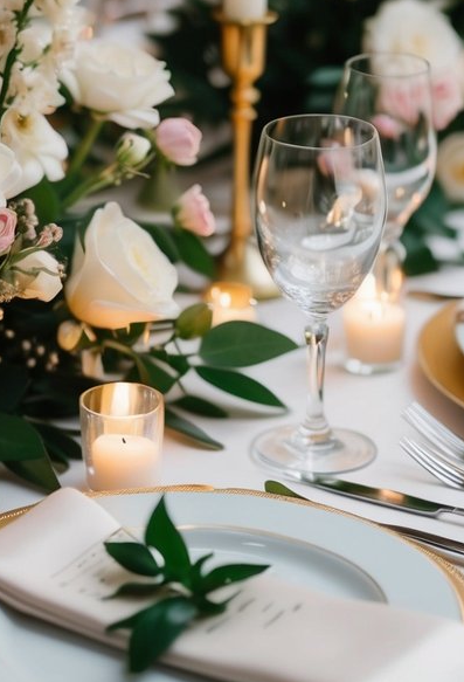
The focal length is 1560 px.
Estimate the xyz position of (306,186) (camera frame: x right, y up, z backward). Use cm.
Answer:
(5, 10, -101)

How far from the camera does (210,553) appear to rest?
33.0 inches

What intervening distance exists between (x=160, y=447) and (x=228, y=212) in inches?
22.5

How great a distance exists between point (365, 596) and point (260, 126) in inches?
33.8

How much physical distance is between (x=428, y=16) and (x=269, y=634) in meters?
0.90

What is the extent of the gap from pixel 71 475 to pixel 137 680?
0.97ft

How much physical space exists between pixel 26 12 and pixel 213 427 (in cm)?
33

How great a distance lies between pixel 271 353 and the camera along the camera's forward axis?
1.15 metres

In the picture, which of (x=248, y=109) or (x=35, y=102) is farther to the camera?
(x=248, y=109)

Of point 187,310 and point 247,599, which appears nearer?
point 247,599

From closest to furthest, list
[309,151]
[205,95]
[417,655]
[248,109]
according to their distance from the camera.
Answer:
[417,655] → [309,151] → [248,109] → [205,95]

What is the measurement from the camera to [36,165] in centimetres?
104

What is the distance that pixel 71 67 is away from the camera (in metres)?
1.15

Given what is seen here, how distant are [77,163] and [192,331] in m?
0.15

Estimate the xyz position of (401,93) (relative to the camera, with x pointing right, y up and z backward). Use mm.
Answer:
(133, 194, -1219)

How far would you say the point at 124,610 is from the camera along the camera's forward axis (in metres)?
0.83

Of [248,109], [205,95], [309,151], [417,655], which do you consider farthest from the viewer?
[205,95]

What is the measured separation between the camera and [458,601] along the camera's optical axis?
2.84 feet

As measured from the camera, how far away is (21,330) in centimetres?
112

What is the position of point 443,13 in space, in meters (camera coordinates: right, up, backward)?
(0.23, 0.35, -1.65)

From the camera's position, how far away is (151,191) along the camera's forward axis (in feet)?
4.77

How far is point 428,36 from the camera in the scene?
1.54 metres

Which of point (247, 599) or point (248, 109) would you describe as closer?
point (247, 599)
